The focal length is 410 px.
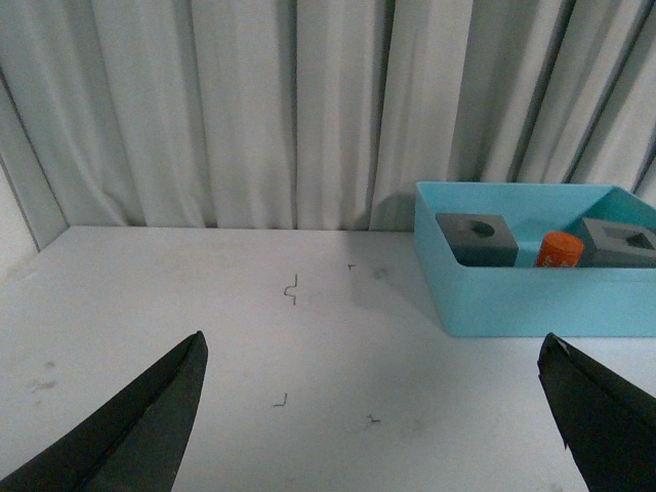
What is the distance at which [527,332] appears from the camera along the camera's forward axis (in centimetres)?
47.2

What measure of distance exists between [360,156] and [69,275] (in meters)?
0.449

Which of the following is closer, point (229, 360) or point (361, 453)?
point (361, 453)

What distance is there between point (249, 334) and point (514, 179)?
0.470 metres

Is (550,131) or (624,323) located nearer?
(624,323)

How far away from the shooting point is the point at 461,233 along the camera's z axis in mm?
522

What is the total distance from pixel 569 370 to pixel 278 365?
14.93 inches

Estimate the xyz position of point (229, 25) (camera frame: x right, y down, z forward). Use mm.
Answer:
(-123, -283, 505)

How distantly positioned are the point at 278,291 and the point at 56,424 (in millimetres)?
274

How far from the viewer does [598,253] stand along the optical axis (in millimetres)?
491

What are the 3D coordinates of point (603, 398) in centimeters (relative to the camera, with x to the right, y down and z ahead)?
(5.4, 2.8, 7.9)

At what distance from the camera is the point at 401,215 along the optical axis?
2.191 feet

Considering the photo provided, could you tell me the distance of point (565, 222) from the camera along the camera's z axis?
64.3cm

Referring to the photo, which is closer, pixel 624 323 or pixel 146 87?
pixel 624 323

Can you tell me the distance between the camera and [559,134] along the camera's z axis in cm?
58.6

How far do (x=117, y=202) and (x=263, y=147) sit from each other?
0.273 metres

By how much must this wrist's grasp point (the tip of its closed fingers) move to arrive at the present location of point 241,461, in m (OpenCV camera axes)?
(-0.083, 0.157, 0.244)

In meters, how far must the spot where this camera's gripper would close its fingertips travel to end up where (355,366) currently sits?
0.353

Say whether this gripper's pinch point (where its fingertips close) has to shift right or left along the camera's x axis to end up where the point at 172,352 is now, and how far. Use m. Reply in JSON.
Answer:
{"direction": "left", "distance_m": 0.043}

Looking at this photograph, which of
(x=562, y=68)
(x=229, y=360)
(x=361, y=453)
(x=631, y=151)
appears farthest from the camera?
(x=631, y=151)

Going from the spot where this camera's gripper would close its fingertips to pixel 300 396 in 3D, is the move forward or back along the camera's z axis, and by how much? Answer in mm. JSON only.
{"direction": "forward", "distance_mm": 304}

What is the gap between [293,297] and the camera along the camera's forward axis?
53.8cm

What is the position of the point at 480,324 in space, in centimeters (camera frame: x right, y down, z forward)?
(17.3, 8.2, 46.4)

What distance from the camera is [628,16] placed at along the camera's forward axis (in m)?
0.503

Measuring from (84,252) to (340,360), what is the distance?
0.438 meters

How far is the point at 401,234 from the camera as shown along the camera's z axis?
0.682 m

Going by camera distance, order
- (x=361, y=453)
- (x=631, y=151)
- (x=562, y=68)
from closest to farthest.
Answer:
(x=361, y=453) < (x=562, y=68) < (x=631, y=151)
